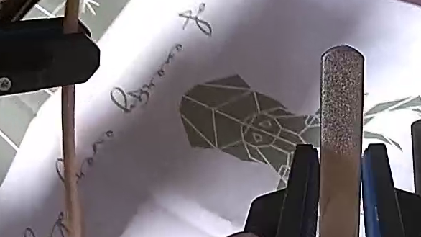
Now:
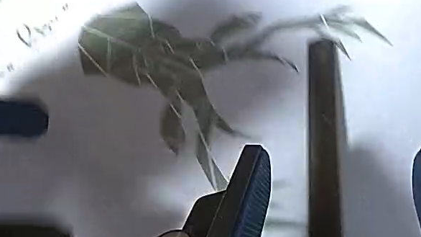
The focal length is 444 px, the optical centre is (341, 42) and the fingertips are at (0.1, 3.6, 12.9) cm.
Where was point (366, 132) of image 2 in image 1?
out of view
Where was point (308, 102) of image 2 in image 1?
[414, 180]
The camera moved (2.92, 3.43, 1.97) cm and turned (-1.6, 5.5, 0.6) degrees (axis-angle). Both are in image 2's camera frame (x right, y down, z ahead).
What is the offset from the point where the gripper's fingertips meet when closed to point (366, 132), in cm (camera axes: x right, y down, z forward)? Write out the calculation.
Match in image 1: out of view, so can't triangulate
Depth by eye ~ 17.8 cm
Right of the camera = (x - centre x) * depth / focal length = (366 - 341) * 17.8 / 444 = 1.0 cm
Down from the camera = (y - centre y) * depth / focal length = (132 - 42) * 17.8 / 444 = 3.6 cm
Offset = (right, down, depth) - fingertips = (1.0, 3.6, 17.8) - (0.1, 3.6, 12.9) = (0.9, 0.0, 4.9) cm
Between the fingers? no
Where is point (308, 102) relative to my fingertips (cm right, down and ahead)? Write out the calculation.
Match in image 1: (414, 180)
Lens distortion: too large to triangulate
Depth by eye ~ 18.8 cm
Right of the camera = (x - centre x) * depth / focal length = (308 - 341) * 18.8 / 444 = -1.4 cm
Down from the camera = (y - centre y) * depth / focal length = (102 - 42) * 18.8 / 444 = 2.5 cm
Offset = (right, down, depth) - fingertips = (-1.4, 2.5, 18.8) - (0.1, 3.6, 12.9) = (-1.5, -1.1, 5.9) cm
Between the fingers? no
